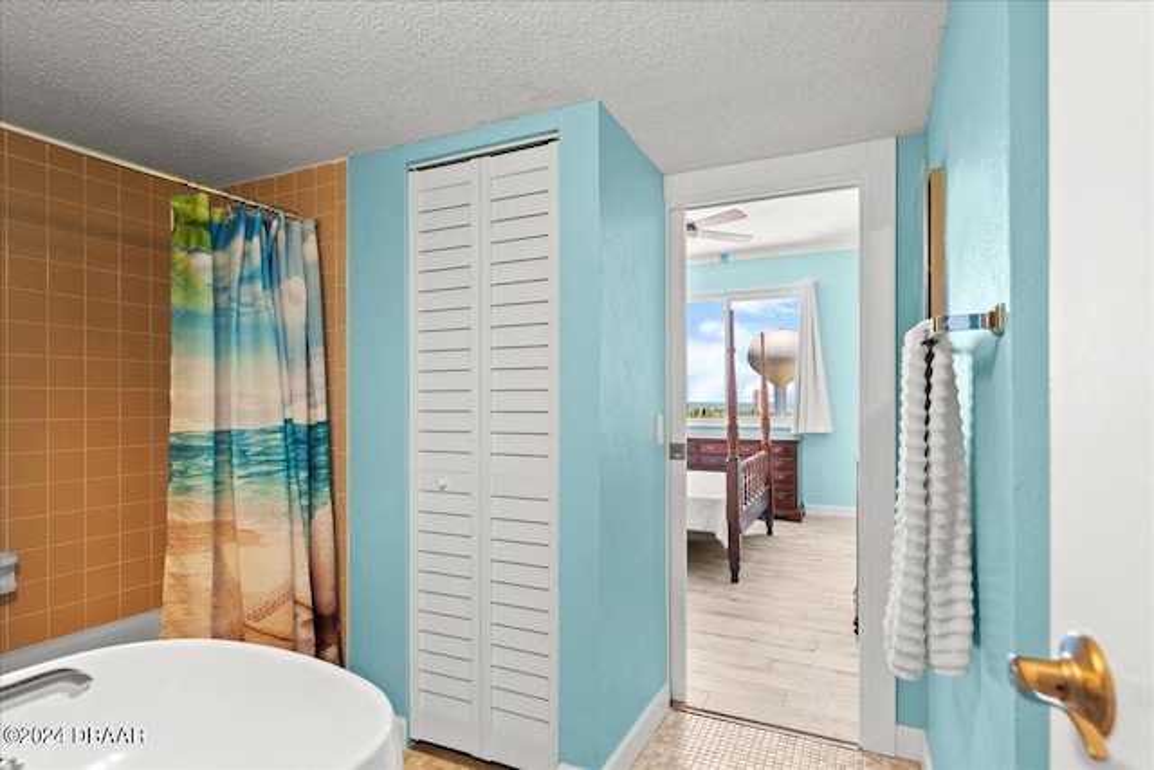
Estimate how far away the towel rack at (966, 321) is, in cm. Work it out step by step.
Edges: (935, 329), (1005, 314)
Physical size ≈ 10.9 cm
Size in the image = √((1005 - 935)² + (329 - 314)²) = 72 px
Focal length ≈ 620 px
Depth = focal length · physical size / size in the image = 620 · 10.9 / 72 = 93.9 cm
